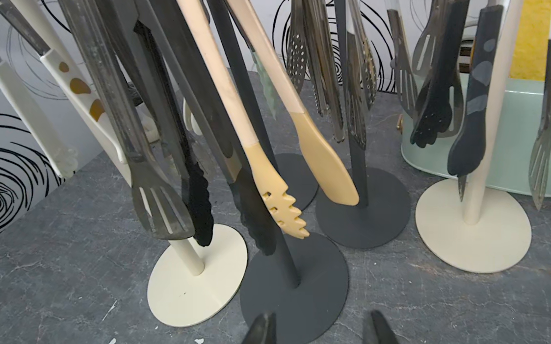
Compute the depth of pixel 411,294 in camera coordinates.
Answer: about 15.1 in
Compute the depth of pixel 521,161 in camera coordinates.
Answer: about 14.7 in
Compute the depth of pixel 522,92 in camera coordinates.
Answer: about 12.9 in
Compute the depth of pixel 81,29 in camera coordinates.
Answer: about 7.9 in
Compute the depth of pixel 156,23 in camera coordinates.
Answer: about 6.8 in
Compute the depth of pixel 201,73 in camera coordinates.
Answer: about 7.8 in
